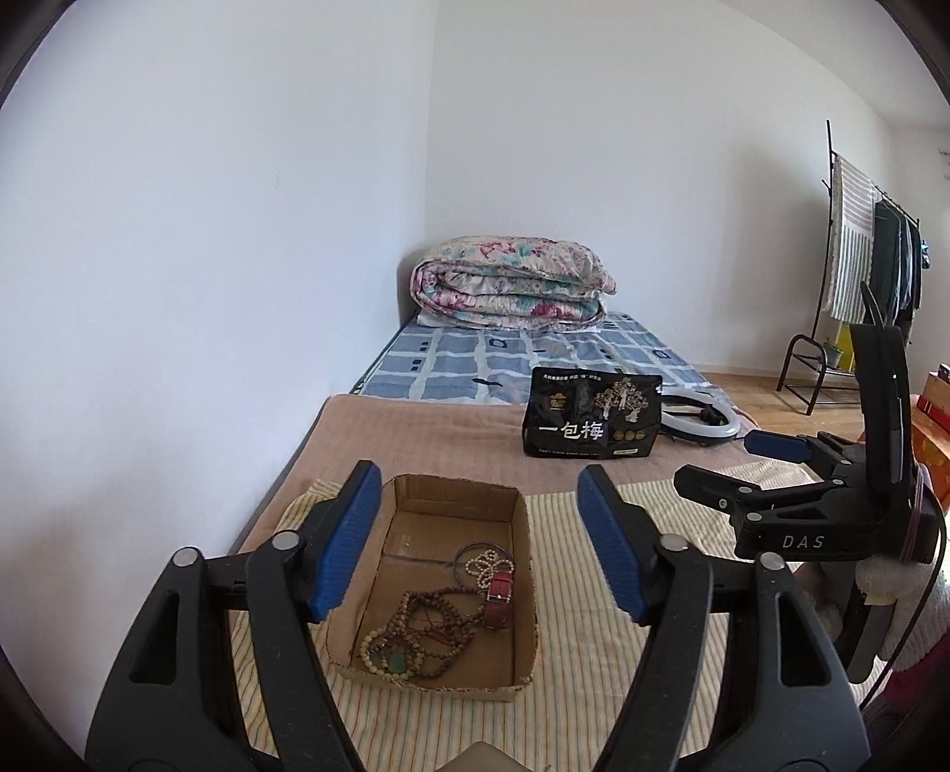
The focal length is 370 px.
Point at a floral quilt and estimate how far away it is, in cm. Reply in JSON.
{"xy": [509, 282], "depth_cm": 126.8}
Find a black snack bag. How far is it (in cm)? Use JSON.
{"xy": [582, 414], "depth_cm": 58.1}
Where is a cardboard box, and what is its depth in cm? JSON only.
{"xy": [427, 518], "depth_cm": 44.2}
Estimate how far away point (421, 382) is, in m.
0.876
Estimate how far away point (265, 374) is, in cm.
47.4
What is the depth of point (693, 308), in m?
1.731
